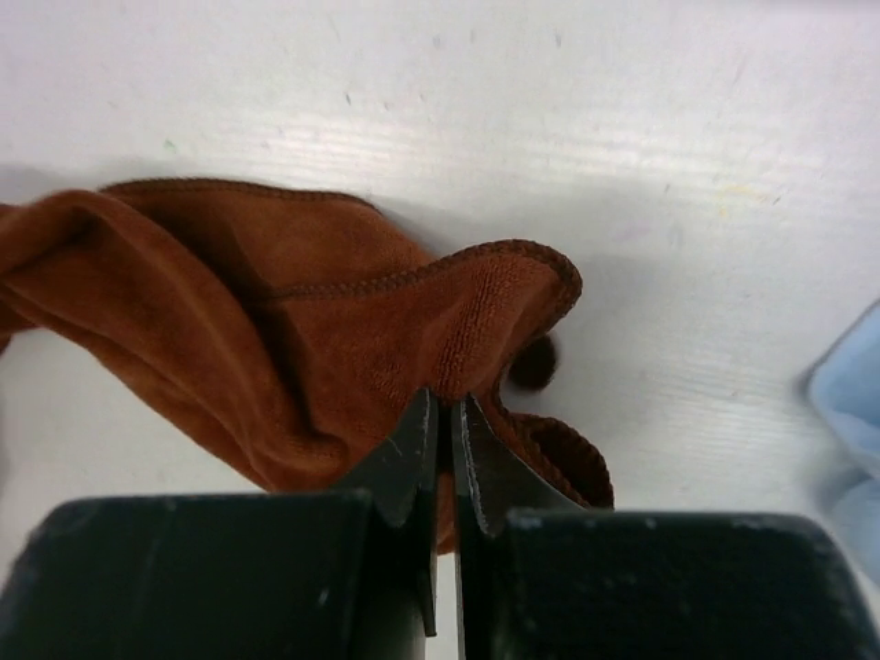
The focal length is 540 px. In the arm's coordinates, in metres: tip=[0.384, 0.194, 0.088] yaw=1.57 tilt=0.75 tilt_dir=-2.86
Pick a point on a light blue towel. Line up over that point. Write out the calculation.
Light blue towel: pixel (844, 384)
Where the gripper would land: (493, 355)
Gap right in the picture ≈ 0.124 m
Gap up in the picture ≈ -0.004 m
Picture right, in the arm's axes = (cos(yaw), sin(yaw)) = (cos(1.57), sin(1.57)) = (0.001, 1.000)
Picture up, in the arm's axes = (-sin(yaw), cos(yaw)) = (-1.000, 0.001)
Move = gap right × picture right + gap up × picture up = 0.124 × (0.001, 1.000) + (-0.004) × (-1.000, 0.001) = (0.004, 0.124) m
New position = tip + move = (0.384, 0.194) + (0.004, 0.124) = (0.388, 0.318) m
Distance to move = √(0.004² + 0.124²) = 0.124 m
Lined up before moving (within 0.02 m)? 0.124 ≥ 0.02, so no
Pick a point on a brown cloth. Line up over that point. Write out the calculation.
Brown cloth: pixel (272, 316)
Where the gripper would land: (493, 355)
Gap right in the picture ≈ -0.089 m
Gap up in the picture ≈ 0.014 m
Picture right, in the arm's axes = (cos(yaw), sin(yaw)) = (cos(1.57), sin(1.57)) = (0.001, 1.000)
Picture up, in the arm's axes = (-sin(yaw), cos(yaw)) = (-1.000, 0.001)
Move = gap right × picture right + gap up × picture up = -0.089 × (0.001, 1.000) + 0.014 × (-1.000, 0.001) = (-0.014, -0.089) m
New position = tip + move = (0.384, 0.194) + (-0.014, -0.089) = (0.370, 0.105) m
Distance to move = √((-0.014)² + (-0.089)²) = 0.090 m
Lined up before moving (within 0.02 m)? 0.090 ≥ 0.02, so no
